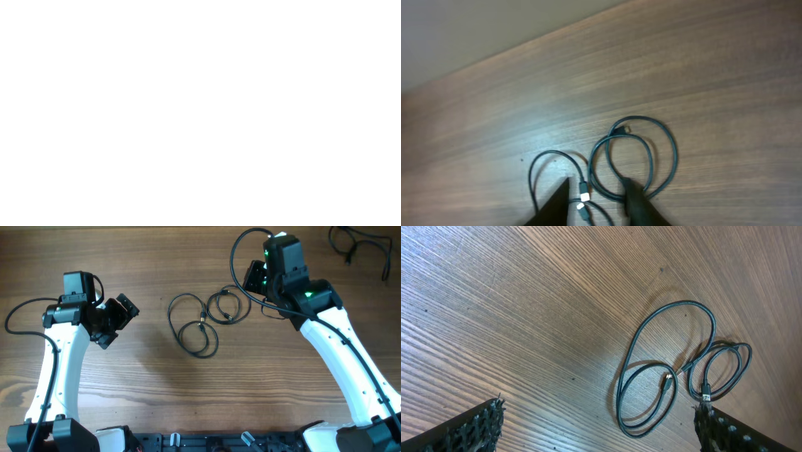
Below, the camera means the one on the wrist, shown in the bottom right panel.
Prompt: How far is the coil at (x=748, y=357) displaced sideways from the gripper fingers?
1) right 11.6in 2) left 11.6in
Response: 1) right 11.6in

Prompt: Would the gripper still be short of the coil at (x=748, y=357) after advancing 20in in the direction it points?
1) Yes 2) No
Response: 2) No

